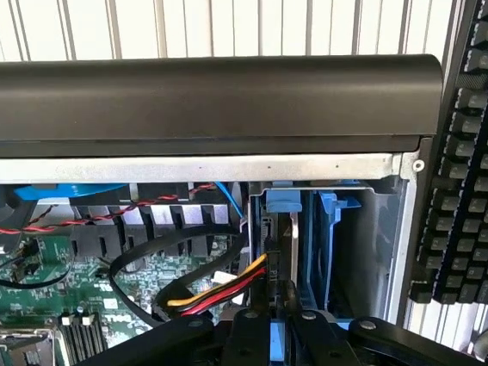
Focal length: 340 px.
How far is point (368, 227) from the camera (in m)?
0.20
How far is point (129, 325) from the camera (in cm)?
35.3
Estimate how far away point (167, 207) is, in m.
0.22
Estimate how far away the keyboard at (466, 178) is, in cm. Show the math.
Real size ≈ 24.9 cm
Opposite edges: (466, 24), (466, 302)
Size in the image = 302 - 24 = 278 px
Depth = focal length · real size / size in the image = 340 · 24.9 / 278 = 30.5 cm
